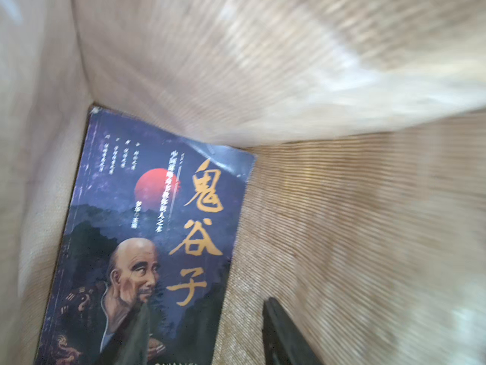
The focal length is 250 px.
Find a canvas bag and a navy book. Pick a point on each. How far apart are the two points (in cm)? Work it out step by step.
Canvas bag: pixel (256, 43), depth ≈ 6.1 cm
Navy book: pixel (150, 229), depth ≈ 20.8 cm
Difference across the image ≈ 9.6 cm
Depth difference = 20.8 - 6.1 = 14.7 cm
Distance = √(difference across the image² + depth difference²) = √(9.6² + 14.7²) = 17.6 cm
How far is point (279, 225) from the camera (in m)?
0.183
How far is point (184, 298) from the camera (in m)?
0.219
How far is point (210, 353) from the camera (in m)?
0.228
